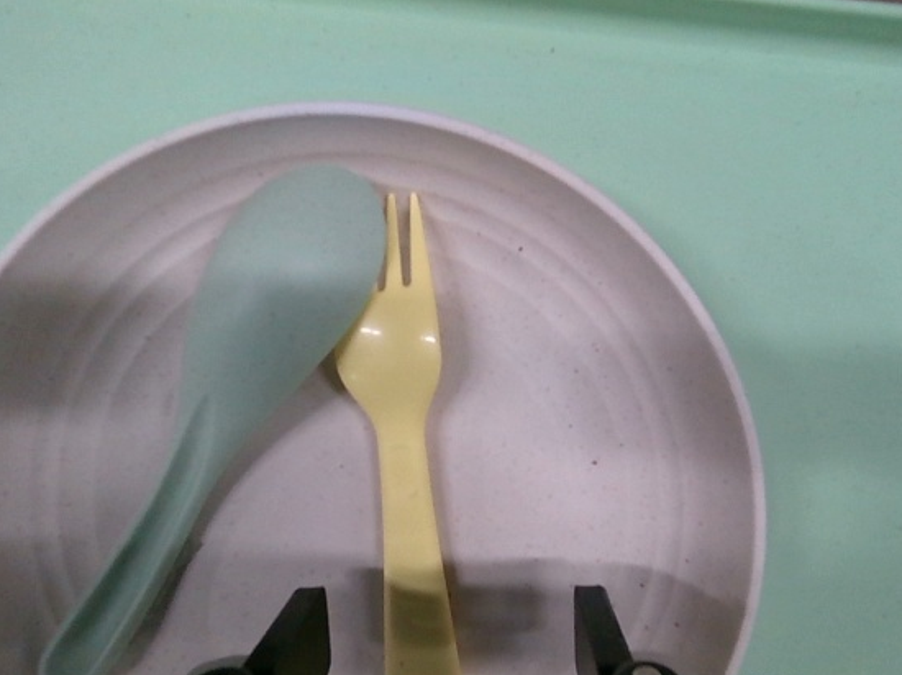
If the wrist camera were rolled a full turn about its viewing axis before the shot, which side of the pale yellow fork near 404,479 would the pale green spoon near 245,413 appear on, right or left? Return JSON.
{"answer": "left"}
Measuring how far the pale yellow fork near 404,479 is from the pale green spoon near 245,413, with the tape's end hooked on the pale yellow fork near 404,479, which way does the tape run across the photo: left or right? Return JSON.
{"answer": "left"}
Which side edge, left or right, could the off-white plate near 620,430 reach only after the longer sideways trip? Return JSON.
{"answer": "left"}
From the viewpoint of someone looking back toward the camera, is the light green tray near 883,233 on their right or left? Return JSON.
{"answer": "left"}
